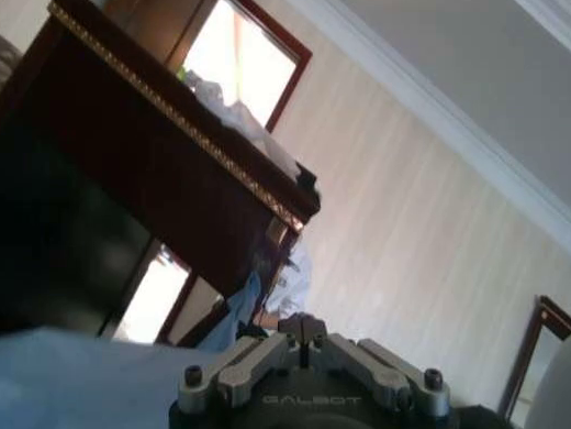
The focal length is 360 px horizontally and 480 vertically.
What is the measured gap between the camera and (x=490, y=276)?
113.51 inches

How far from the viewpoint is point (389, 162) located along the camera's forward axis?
2.911 metres

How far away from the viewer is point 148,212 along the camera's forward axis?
0.532m

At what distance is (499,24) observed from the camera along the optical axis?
221.0 cm

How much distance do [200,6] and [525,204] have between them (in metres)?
2.935

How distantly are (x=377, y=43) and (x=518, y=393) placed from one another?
2.361m

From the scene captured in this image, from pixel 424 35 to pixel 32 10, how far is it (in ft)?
8.576

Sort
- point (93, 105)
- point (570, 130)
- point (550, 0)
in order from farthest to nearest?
point (570, 130) → point (550, 0) → point (93, 105)

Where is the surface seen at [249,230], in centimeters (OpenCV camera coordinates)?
(-5.4, 1.8, 54.2)

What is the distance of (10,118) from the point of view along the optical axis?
513 millimetres

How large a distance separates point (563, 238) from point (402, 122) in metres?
1.515

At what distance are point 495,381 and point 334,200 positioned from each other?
164.0 centimetres

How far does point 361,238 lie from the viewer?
9.255ft

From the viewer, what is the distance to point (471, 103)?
9.213 feet

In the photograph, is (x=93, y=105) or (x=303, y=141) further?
(x=303, y=141)

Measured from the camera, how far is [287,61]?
2.973 metres

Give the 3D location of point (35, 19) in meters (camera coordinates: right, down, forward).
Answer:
(-1.510, -0.883, 2.122)

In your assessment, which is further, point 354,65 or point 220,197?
point 354,65

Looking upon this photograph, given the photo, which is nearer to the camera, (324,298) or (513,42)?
(513,42)

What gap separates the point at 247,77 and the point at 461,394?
253.1 cm

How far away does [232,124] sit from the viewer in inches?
21.01

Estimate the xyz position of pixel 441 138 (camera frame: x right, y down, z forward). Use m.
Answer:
(1.298, -0.477, 2.965)

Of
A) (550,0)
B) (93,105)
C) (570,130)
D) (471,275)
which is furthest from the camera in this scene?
(471,275)
